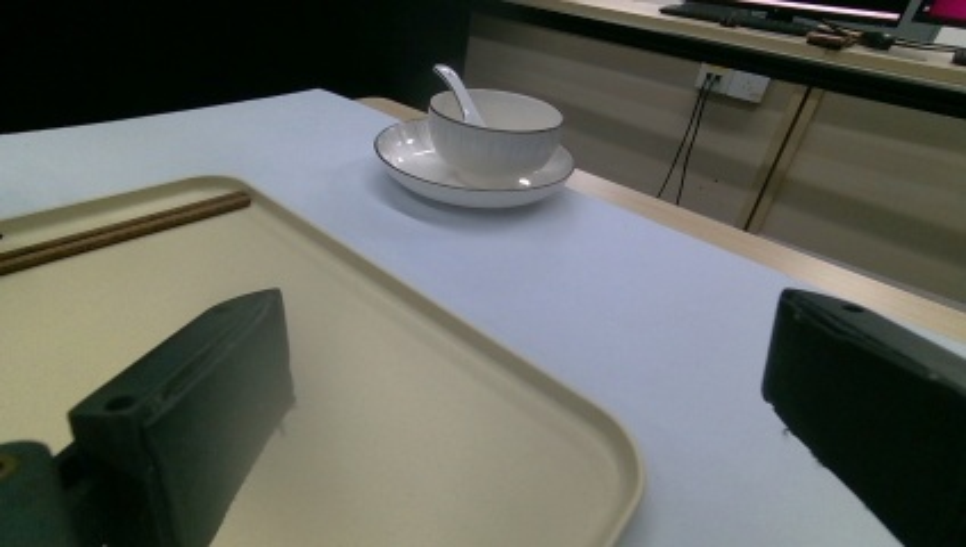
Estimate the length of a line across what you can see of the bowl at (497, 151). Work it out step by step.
Real size ≈ 10.3 cm
Edge pixels: (429, 133), (559, 133)
Size in pixels = 559 − 429 = 130 px
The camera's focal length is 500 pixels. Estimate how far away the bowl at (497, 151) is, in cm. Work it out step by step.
Distance from the camera = focal length × real size / size in pixels = 500 × 10.3 / 130 = 39.6 cm
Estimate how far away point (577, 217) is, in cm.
41.8
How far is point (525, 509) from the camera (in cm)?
19.4
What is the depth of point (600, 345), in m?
0.286
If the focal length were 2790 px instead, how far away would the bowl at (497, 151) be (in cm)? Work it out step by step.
Distance from the camera = focal length × real size / size in pixels = 2790 × 10.3 / 130 = 221.1 cm
